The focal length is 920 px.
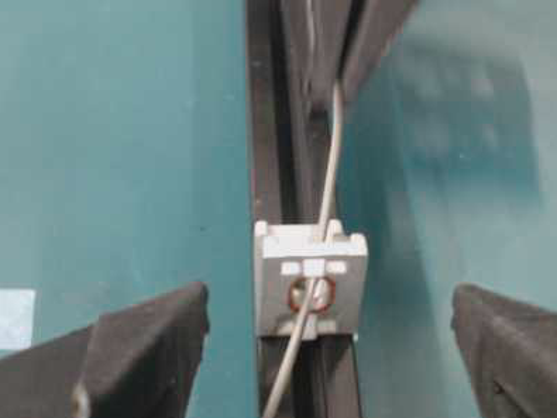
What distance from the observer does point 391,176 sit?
0.268 meters

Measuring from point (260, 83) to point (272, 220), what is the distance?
0.151ft

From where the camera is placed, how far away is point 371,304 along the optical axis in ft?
0.777

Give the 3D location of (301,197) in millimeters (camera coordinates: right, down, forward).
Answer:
(5, -3, 213)

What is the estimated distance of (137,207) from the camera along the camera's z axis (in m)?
0.253

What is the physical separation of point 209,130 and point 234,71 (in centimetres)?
2.8

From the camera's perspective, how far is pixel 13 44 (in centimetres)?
29.4

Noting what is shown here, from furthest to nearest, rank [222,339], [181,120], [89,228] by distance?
[181,120], [89,228], [222,339]

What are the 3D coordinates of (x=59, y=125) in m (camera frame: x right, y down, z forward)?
(-0.064, -0.024, 0.272)

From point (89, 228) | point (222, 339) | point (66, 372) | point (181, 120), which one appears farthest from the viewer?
point (181, 120)

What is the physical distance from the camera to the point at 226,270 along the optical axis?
240 millimetres

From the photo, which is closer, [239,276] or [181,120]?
[239,276]

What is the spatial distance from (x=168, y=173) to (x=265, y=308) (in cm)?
9.5

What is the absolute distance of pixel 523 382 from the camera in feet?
0.372

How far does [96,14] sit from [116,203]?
0.083 metres

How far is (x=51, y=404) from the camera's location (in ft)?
0.290

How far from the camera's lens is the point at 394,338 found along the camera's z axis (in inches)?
9.08

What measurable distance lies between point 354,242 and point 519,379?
0.056 meters

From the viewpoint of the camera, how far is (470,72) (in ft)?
0.985

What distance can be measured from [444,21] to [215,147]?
0.100 m

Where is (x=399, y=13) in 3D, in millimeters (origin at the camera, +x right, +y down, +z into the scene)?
(24, -38, 182)

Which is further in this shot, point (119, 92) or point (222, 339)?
point (119, 92)

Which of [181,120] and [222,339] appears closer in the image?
[222,339]
